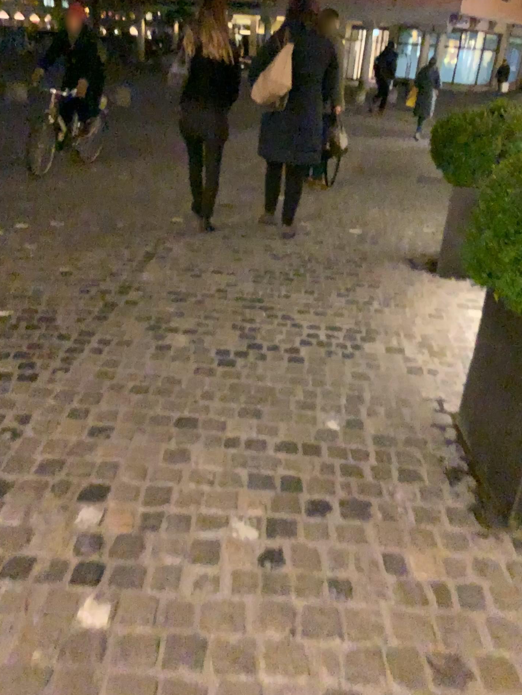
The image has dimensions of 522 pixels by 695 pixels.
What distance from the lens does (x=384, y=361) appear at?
9.37ft

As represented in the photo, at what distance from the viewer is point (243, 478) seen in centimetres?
198

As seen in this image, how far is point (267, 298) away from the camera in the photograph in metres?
3.55

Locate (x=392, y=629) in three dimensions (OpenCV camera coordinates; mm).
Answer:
(321, 691, 1460)

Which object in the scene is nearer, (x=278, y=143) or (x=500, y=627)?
(x=500, y=627)

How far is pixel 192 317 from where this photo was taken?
3.22 m

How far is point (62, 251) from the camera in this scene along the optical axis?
415cm

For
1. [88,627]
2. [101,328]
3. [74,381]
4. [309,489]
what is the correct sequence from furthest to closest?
[101,328]
[74,381]
[309,489]
[88,627]

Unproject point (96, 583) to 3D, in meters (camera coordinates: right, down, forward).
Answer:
(-0.43, 0.61, 1.55)

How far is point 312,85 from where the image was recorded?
4.31 m

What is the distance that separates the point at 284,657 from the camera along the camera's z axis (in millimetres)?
1371

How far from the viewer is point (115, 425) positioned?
2222 mm

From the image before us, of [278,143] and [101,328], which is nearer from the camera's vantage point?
[101,328]

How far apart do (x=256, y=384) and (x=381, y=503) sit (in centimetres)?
86

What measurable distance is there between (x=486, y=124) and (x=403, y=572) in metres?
3.02

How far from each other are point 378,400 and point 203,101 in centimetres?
305

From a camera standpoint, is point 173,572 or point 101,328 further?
point 101,328

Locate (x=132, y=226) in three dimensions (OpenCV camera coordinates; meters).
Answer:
(-1.06, -0.99, 4.84)

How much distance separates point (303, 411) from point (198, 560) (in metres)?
0.89

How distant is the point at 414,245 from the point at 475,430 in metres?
3.02

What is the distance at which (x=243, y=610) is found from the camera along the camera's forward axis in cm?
149

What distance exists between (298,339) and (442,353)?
722 mm

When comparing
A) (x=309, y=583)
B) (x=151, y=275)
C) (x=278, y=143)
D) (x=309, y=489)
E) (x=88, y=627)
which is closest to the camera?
(x=88, y=627)
